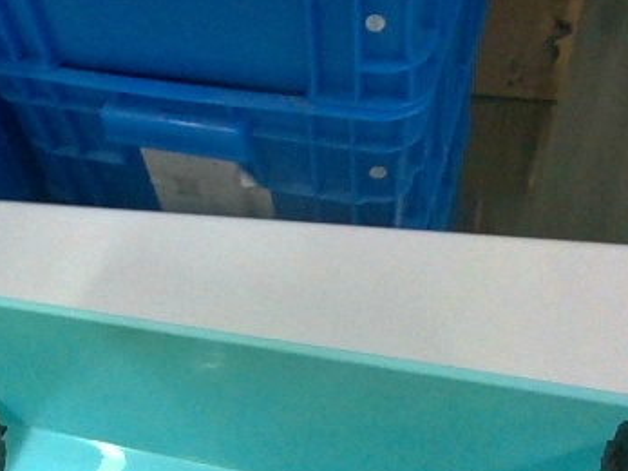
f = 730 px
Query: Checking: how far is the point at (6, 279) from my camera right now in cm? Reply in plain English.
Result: In this image, the depth of the point at (6, 279) is roughly 42.3cm.
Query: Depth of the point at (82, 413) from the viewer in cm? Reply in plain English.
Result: The point at (82, 413) has a depth from the camera of 32.5cm.
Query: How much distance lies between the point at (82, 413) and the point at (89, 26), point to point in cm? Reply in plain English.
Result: In the real scene, the point at (82, 413) and the point at (89, 26) are separated by 24.9cm, point to point.
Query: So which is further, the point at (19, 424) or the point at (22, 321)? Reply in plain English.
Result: As for the point at (19, 424) and the point at (22, 321), the farther away is the point at (19, 424).
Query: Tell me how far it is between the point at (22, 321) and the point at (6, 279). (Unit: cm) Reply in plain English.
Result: distance from the point at (22, 321) to the point at (6, 279) is roughly 16.1cm
